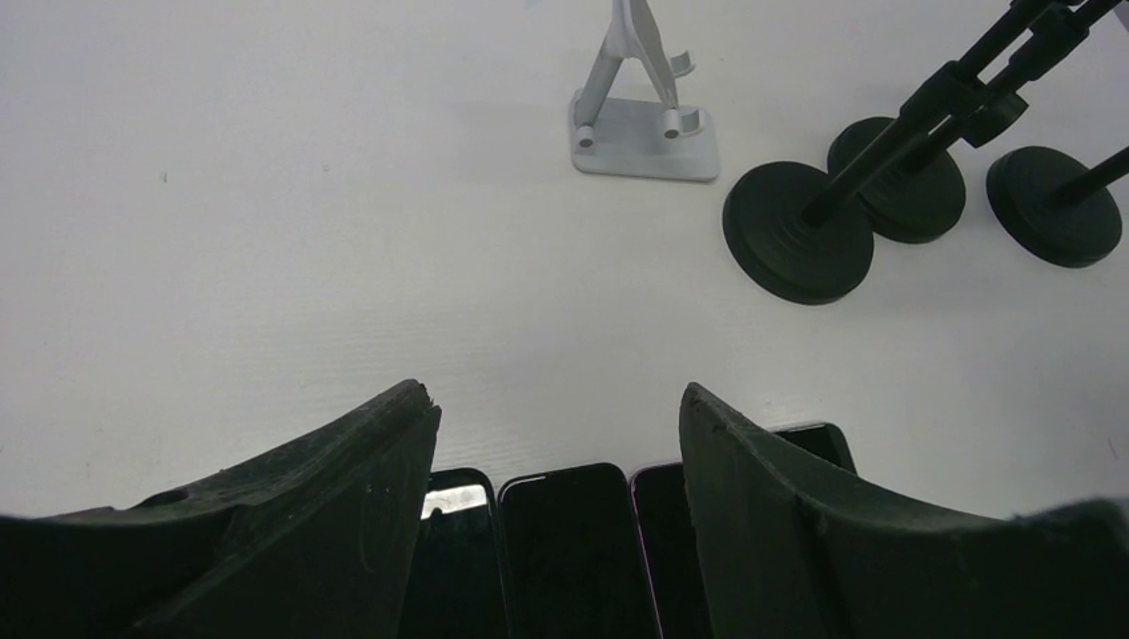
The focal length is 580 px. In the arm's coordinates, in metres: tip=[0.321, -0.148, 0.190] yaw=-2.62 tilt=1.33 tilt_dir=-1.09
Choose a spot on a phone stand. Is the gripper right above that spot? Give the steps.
Phone stand: pixel (637, 139)
Going straight down, the gripper lands at: (503, 492)
Gap right in the picture ≈ 0.080 m
Gap up in the picture ≈ 0.249 m
Picture right, in the arm's axes = (cos(yaw), sin(yaw)) = (cos(-2.62), sin(-2.62)) = (-0.867, -0.498)
Picture up, in the arm's axes = (-sin(yaw), cos(yaw)) = (0.498, -0.867)
Move = gap right × picture right + gap up × picture up = 0.080 × (-0.867, -0.498) + 0.249 × (0.498, -0.867) = (0.055, -0.256) m
Goal = tip + move = (0.321, -0.148) + (0.055, -0.256) = (0.376, -0.404) m
Distance to move = √(0.055² + (-0.256)²) = 0.262 m
Lined up (within 0.02 m)? 0.262 ≥ 0.02, so no
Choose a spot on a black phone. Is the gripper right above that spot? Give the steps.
Black phone: pixel (661, 479)
Going straight down, the gripper lands at: (503, 492)
Gap right in the picture ≈ 0.088 m
Gap up in the picture ≈ 0.011 m
Picture right, in the arm's axes = (cos(yaw), sin(yaw)) = (cos(-2.62), sin(-2.62)) = (-0.867, -0.498)
Picture up, in the arm's axes = (-sin(yaw), cos(yaw)) = (0.498, -0.867)
Move = gap right × picture right + gap up × picture up = 0.088 × (-0.867, -0.498) + 0.011 × (0.498, -0.867) = (-0.071, -0.053) m
Goal = tip + move = (0.321, -0.148) + (-0.071, -0.053) = (0.250, -0.201) m
Distance to move = √((-0.071)² + (-0.053)²) = 0.089 m
Lined up (within 0.02 m)? 0.089 ≥ 0.02, so no
